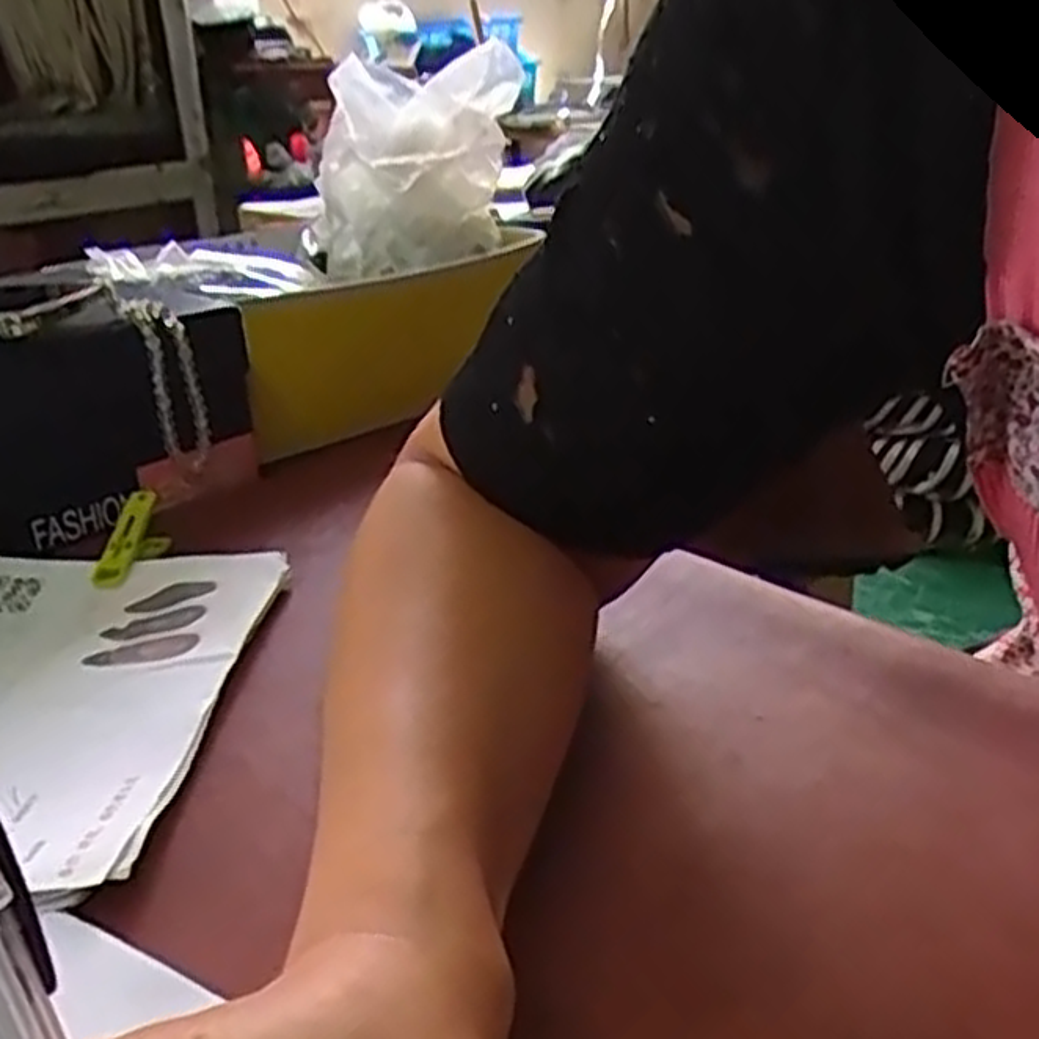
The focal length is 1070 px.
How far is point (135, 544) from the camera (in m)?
0.493
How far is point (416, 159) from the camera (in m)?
0.774
